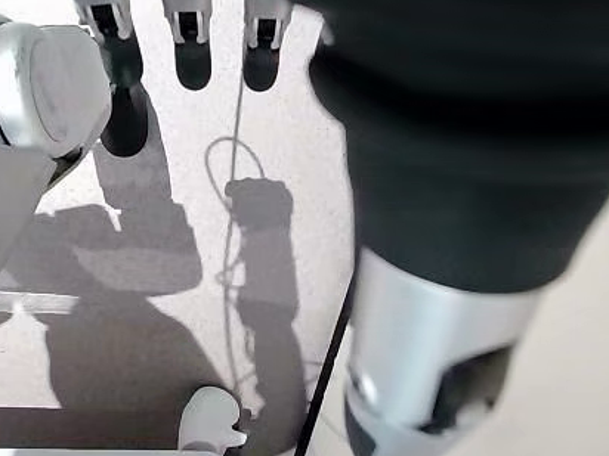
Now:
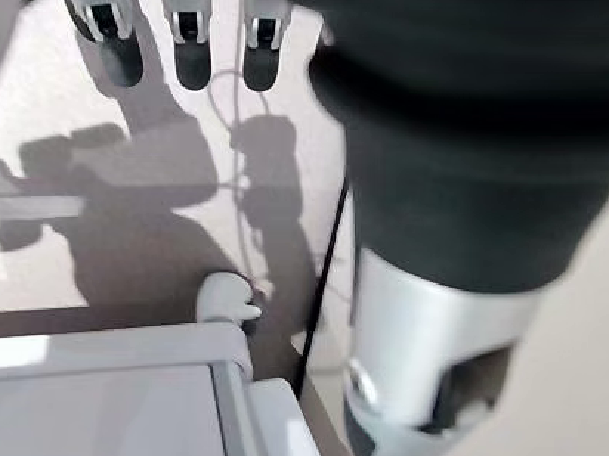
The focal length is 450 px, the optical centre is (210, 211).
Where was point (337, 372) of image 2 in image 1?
out of view
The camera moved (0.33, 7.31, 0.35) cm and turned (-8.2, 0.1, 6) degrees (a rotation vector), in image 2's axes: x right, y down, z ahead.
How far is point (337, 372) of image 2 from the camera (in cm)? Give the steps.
Same point in image 1: out of view, so can't triangulate
Depth ≈ 74.8 cm
